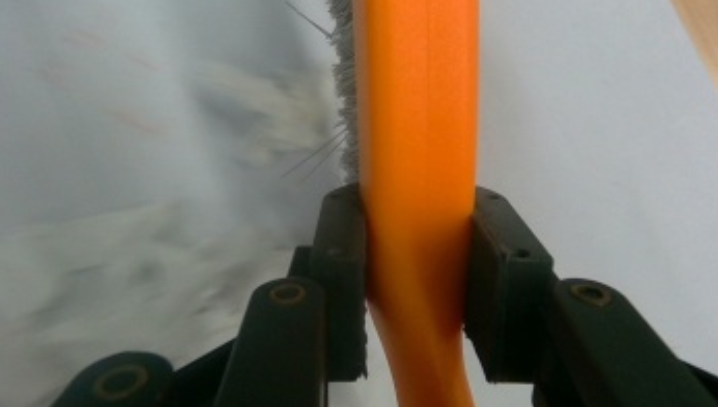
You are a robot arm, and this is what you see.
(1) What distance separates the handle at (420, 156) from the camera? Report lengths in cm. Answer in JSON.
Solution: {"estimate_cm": 8.5}
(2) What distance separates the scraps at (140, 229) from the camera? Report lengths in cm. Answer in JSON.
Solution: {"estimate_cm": 16.2}
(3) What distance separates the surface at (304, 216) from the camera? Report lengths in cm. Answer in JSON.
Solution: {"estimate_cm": 17.7}
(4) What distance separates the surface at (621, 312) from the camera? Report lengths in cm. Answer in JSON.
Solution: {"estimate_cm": 6.6}
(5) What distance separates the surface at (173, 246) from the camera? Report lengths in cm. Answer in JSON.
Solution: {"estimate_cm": 16.3}
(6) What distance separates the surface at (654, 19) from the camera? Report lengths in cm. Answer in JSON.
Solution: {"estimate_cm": 23.9}
